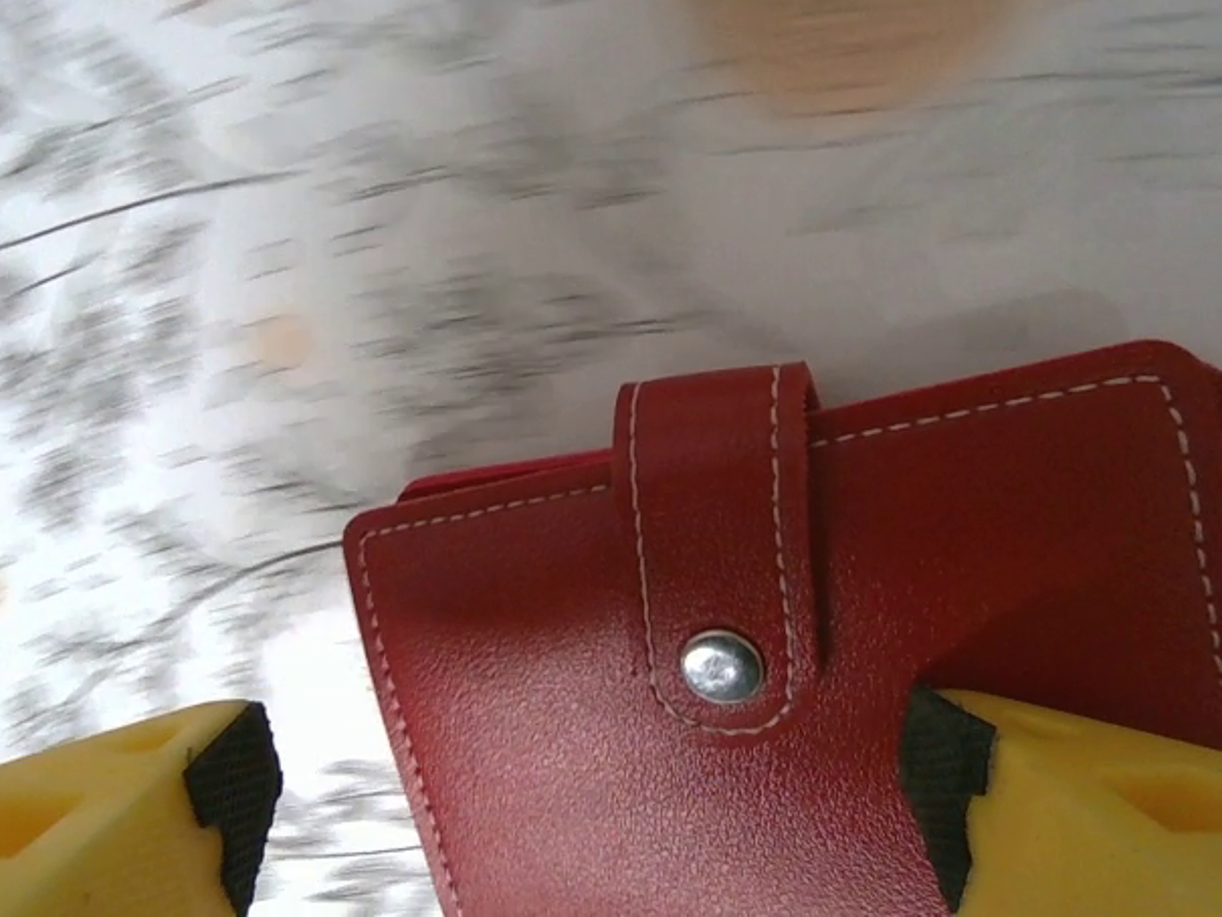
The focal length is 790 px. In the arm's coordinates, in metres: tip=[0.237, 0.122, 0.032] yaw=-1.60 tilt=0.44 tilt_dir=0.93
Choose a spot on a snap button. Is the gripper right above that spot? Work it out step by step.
Snap button: at (722, 663)
Where the gripper would land: (599, 719)
Offset right in the image ~ 0.016 m
Offset up in the image ~ 0.011 m
Image right, in the arm's axes = (cos(yaw), sin(yaw)) = (cos(-1.60), sin(-1.60)) = (-0.029, -1.000)
Image up, in the arm's axes = (-sin(yaw), cos(yaw)) = (1.000, -0.029)
Move = offset right * image right + offset up * image up = 0.016 * (-0.029, -1.000) + 0.011 * (1.000, -0.029) = (0.011, -0.016) m
New position = tip + move = (0.237, 0.122) + (0.011, -0.016) = (0.248, 0.106) m
Length of the move = sqrt(0.011**2 + (-0.016)**2) = 0.019 m
Lined up (within 0.02 m)? 0.019 < 0.02, so yes
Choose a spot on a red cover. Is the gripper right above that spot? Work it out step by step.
Red cover: at (1000, 534)
Where the gripper would land: (599, 719)
Offset right in the image ~ 0.042 m
Offset up in the image ~ 0.026 m
Image right, in the arm's axes = (cos(yaw), sin(yaw)) = (cos(-1.60), sin(-1.60)) = (-0.029, -1.000)
Image up, in the arm's axes = (-sin(yaw), cos(yaw)) = (1.000, -0.029)
Move = offset right * image right + offset up * image up = 0.042 * (-0.029, -1.000) + 0.026 * (1.000, -0.029) = (0.025, -0.043) m
New position = tip + move = (0.237, 0.122) + (0.025, -0.043) = (0.262, 0.079) m
Length of the move = sqrt(0.025**2 + (-0.043)**2) = 0.050 m
Lined up (within 0.02 m)? 0.050 >= 0.02, so no
